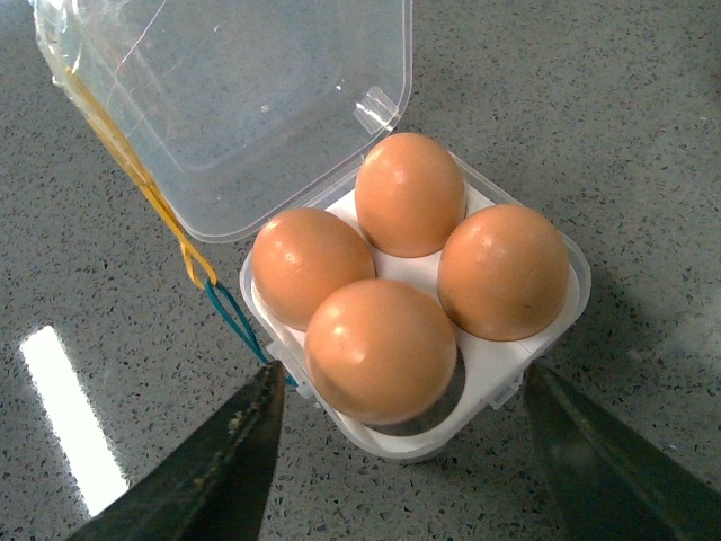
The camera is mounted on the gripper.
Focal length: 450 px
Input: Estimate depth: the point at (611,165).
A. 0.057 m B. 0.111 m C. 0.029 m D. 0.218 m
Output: D
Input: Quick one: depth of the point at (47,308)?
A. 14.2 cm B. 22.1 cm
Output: B
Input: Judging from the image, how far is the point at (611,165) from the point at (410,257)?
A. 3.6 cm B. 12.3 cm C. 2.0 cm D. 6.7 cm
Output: B
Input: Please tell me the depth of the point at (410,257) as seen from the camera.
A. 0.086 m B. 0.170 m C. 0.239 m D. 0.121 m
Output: B
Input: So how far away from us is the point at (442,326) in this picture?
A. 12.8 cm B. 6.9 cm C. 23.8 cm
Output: A
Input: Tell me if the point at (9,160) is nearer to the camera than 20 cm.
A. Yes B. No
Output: B
